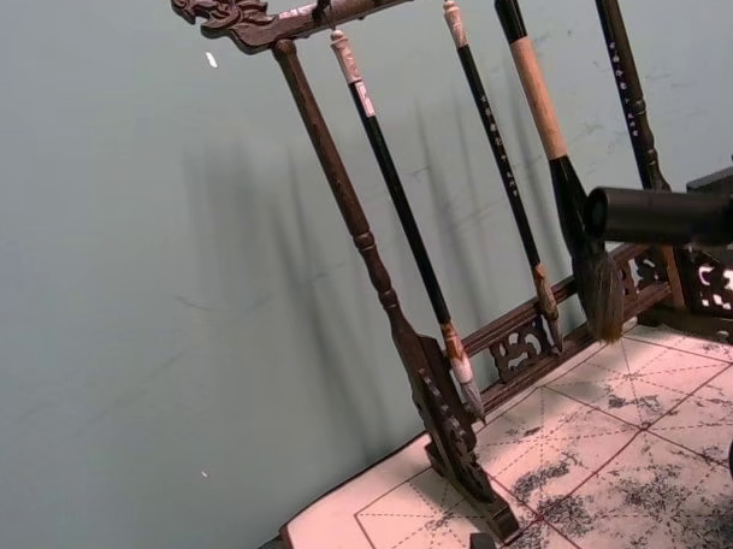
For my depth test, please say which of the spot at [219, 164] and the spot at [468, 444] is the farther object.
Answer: spot at [219, 164]
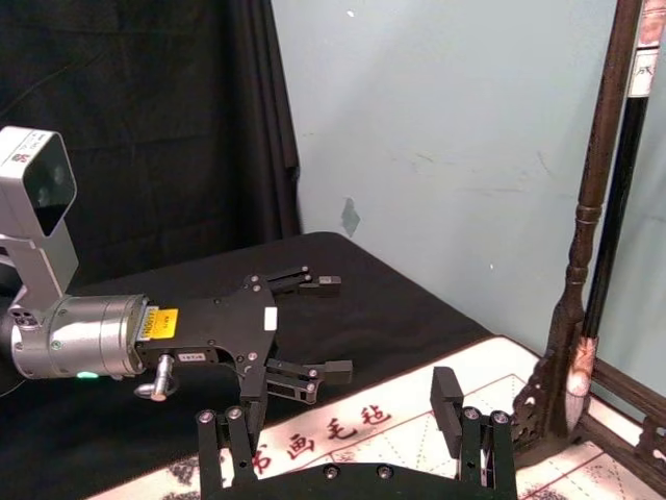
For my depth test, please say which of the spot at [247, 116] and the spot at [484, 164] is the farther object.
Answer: spot at [247, 116]
